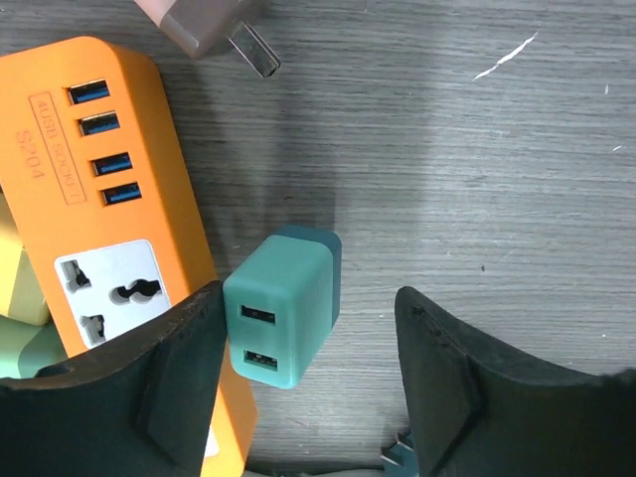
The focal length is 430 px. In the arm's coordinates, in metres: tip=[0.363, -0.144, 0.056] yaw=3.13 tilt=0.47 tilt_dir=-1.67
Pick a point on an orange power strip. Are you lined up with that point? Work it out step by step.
Orange power strip: at (67, 98)
Going straight down, the gripper lands at: (309, 292)
Offset right in the image ≈ -0.071 m
Offset up in the image ≈ 0.064 m
Image right, in the arm's axes = (cos(yaw), sin(yaw)) = (cos(3.13), sin(3.13)) = (-1.000, 0.012)
Image up, in the arm's axes = (-sin(yaw), cos(yaw)) = (-0.012, -1.000)
Move = offset right × image right + offset up × image up = -0.071 × (-1.000, 0.012) + 0.064 × (-0.012, -1.000) = (0.070, -0.065) m
New position = tip + move = (0.363, -0.144) + (0.070, -0.065) = (0.433, -0.209) m
Distance to move = √(0.070² + (-0.065)²) = 0.096 m
Lined up (within 0.02 m)? 0.096 ≥ 0.02, so no
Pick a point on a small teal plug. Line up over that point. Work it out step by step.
Small teal plug: at (283, 285)
Going straight down, the gripper lands at: (309, 292)
Offset right in the image ≈ -0.008 m
Offset up in the image ≈ 0.012 m
Image right, in the arm's axes = (cos(yaw), sin(yaw)) = (cos(3.13), sin(3.13)) = (-1.000, 0.012)
Image up, in the arm's axes = (-sin(yaw), cos(yaw)) = (-0.012, -1.000)
Move = offset right × image right + offset up × image up = -0.008 × (-1.000, 0.012) + 0.012 × (-0.012, -1.000) = (0.008, -0.012) m
New position = tip + move = (0.363, -0.144) + (0.008, -0.012) = (0.371, -0.156) m
Distance to move = √(0.008² + (-0.012)²) = 0.014 m
Lined up before moving (within 0.02 m)? 0.014 < 0.02, so yes
